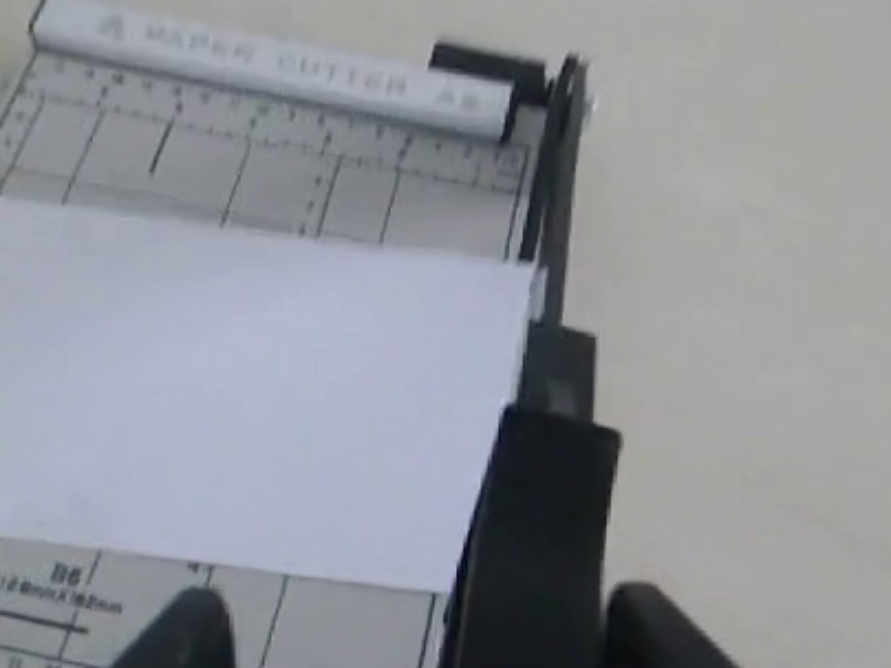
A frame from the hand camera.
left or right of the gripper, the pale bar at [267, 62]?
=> Left, I think.
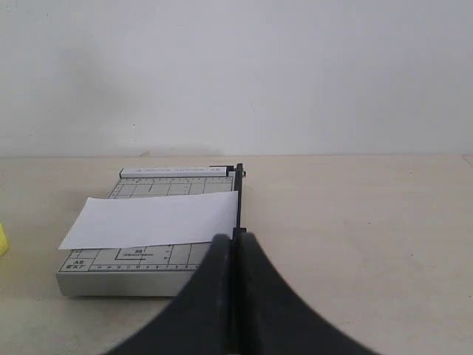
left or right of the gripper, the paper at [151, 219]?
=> Left, I think.
